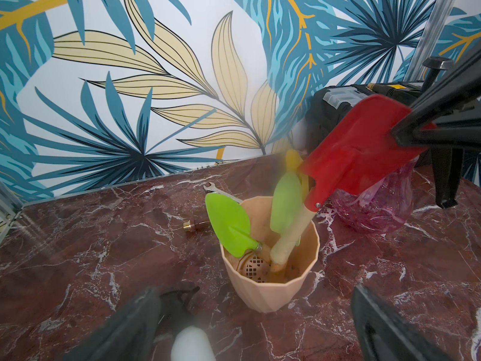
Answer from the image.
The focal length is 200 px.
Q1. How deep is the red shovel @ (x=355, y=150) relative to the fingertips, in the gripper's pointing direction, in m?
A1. 0.097 m.

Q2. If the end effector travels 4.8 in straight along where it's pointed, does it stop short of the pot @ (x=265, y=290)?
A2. No.

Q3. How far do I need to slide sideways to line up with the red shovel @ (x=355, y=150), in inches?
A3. Right by 3.3 in.

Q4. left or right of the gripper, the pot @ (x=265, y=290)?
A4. Right.

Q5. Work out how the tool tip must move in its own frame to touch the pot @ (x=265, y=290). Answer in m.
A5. Right by 0.013 m; down by 0.123 m; forward by 0.091 m.

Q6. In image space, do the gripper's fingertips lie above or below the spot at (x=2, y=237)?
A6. Below.

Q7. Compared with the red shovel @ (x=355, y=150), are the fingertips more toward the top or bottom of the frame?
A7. Bottom.

